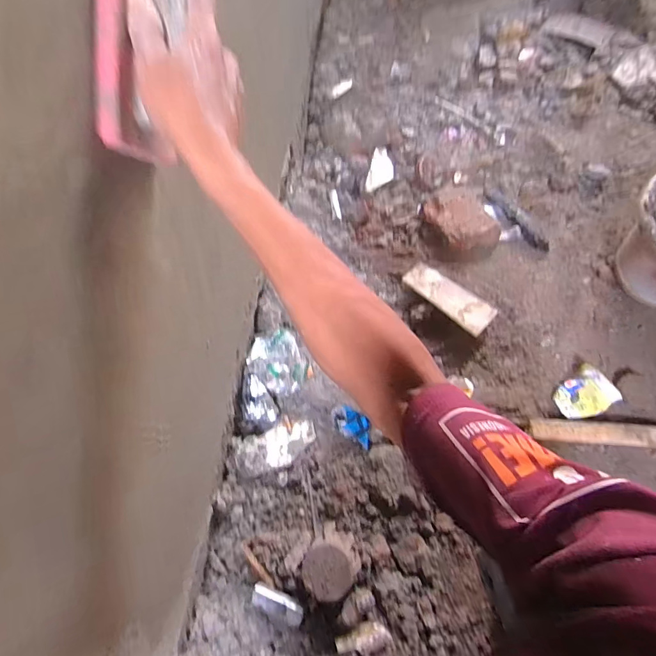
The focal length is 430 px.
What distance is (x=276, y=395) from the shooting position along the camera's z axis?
806 mm

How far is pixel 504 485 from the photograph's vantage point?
240mm

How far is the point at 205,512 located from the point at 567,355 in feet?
2.276

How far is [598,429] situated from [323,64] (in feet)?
3.548

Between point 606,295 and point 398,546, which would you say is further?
point 606,295

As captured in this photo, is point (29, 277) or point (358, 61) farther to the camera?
point (358, 61)

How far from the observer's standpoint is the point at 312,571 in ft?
2.168

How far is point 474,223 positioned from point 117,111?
0.739 m

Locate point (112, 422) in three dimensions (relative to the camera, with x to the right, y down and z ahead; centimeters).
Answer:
(-18.6, 8.1, 36.7)

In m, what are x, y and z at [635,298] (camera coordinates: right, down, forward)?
(0.613, -0.059, 0.849)

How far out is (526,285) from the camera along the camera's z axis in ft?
2.894

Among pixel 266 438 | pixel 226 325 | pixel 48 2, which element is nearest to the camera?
pixel 48 2

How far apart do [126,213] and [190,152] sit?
94 mm

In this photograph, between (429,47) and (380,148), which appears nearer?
(380,148)

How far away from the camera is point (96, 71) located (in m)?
0.298

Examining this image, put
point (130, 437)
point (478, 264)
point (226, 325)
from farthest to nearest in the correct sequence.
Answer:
point (478, 264), point (226, 325), point (130, 437)

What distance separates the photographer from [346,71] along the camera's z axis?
3.826 feet

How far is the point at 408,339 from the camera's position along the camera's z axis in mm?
336

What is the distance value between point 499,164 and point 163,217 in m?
0.866

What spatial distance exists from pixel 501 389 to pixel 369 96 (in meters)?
0.842

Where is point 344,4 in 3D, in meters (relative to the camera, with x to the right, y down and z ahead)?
(0.050, -0.947, 1.250)

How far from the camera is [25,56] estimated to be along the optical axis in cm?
24.8

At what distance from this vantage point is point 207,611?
0.693 meters
